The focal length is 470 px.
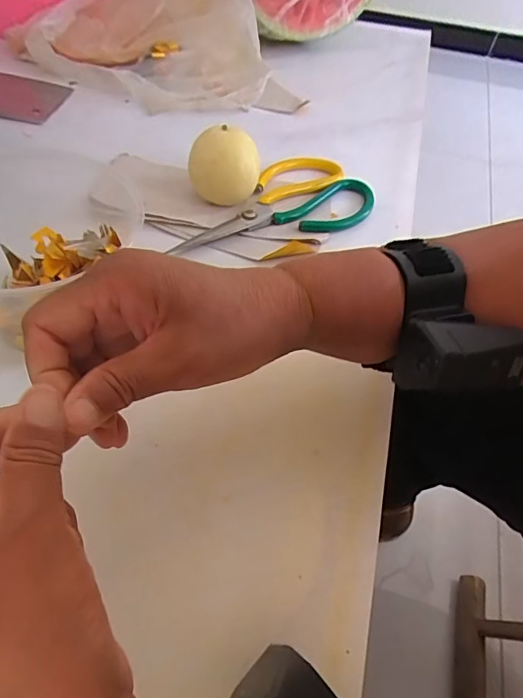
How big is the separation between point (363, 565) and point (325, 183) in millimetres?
349

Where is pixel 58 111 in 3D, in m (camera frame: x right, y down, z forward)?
(-0.210, -0.233, 0.497)

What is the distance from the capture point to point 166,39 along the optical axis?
0.538 metres

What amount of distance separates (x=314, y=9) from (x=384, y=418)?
0.502 m

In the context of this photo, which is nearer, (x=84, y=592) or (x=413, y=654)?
(x=84, y=592)

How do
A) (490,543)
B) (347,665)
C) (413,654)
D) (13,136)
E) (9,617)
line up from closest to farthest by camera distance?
(9,617) → (347,665) → (13,136) → (413,654) → (490,543)

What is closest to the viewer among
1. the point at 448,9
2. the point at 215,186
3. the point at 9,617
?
the point at 9,617

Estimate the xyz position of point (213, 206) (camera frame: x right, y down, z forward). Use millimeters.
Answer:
(-47, -122, 442)

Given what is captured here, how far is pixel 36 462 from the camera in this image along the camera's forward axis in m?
0.156

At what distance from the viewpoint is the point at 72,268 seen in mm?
303

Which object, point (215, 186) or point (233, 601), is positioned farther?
point (215, 186)

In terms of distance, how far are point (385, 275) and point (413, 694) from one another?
0.607 meters

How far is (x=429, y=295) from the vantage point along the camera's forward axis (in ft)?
0.832

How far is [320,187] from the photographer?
0.469m

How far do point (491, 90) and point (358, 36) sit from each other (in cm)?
88.7

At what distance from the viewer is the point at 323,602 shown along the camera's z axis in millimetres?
236

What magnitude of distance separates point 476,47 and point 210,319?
1.351m

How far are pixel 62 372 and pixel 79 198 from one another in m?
0.281

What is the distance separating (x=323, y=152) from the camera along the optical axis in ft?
1.729

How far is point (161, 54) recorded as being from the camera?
52.6 centimetres

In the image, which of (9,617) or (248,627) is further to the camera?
(248,627)

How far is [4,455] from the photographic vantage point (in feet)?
0.509

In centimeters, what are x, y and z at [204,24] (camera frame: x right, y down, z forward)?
(-6.4, -32.5, 52.9)
